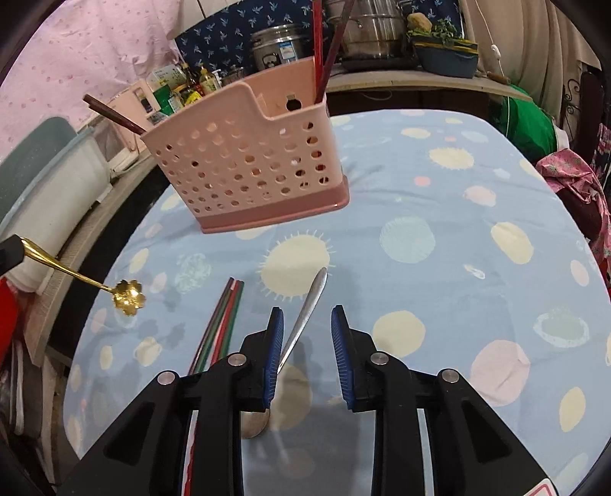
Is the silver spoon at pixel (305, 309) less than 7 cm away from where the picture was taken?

No.

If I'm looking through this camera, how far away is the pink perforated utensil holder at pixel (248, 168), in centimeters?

About 20.0 cm.

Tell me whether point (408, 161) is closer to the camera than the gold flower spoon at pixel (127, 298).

No.

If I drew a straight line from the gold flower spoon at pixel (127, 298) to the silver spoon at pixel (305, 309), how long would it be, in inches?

About 5.2 in.

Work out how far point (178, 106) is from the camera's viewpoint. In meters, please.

About 0.704 m.

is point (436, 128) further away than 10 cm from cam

Yes.

